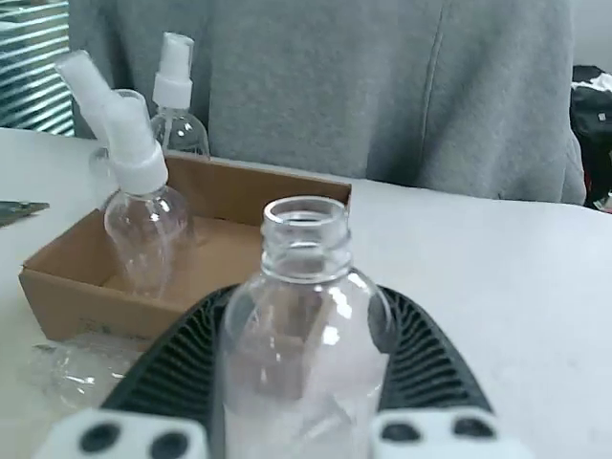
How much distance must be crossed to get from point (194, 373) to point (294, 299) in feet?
0.089

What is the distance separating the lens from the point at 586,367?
264 mm

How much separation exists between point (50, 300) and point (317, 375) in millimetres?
180

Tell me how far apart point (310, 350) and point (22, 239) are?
31.0cm

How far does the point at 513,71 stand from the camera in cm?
36.5

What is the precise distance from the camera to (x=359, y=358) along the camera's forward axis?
103 millimetres

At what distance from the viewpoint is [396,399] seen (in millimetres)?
84

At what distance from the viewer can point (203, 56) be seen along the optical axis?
41.4 cm

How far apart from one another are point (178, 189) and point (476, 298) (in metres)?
0.238

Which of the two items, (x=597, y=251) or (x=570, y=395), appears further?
(x=597, y=251)

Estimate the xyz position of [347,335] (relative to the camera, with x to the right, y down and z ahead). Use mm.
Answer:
(8, 25, 103)

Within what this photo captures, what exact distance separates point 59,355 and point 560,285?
1.113 ft

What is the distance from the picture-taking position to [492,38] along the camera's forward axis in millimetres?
359

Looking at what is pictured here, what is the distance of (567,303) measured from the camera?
1.016ft

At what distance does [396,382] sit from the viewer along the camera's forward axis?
0.088 metres

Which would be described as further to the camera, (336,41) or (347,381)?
(336,41)

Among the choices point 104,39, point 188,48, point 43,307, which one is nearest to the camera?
point 43,307

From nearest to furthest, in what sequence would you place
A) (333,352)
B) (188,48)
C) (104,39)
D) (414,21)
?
(333,352)
(188,48)
(414,21)
(104,39)

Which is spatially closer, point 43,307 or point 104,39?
point 43,307

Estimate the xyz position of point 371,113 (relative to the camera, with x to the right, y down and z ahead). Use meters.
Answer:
(0.054, -0.110, 0.407)

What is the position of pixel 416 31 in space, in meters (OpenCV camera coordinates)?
(0.086, -0.168, 0.365)

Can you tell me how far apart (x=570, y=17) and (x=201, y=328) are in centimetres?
38.9

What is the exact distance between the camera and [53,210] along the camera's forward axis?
0.353 m
